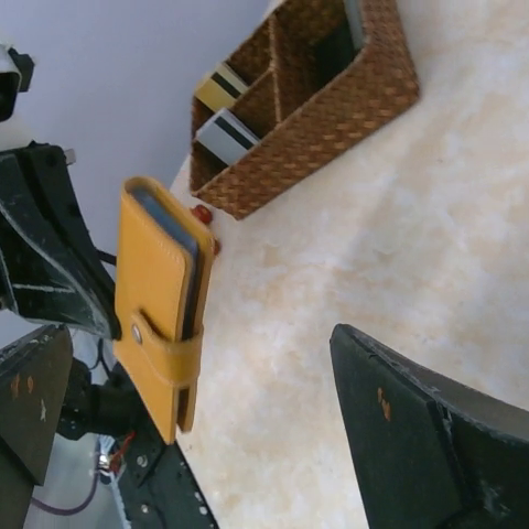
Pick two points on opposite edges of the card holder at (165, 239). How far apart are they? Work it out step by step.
Actual size ≈ 11.0 cm
Opposite edges: (154, 423), (169, 191)
Size in the image = √((169 − 154)² + (423 − 191)²) = 232 px
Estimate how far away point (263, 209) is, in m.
0.58
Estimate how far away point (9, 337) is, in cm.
86.4
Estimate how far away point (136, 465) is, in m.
0.60
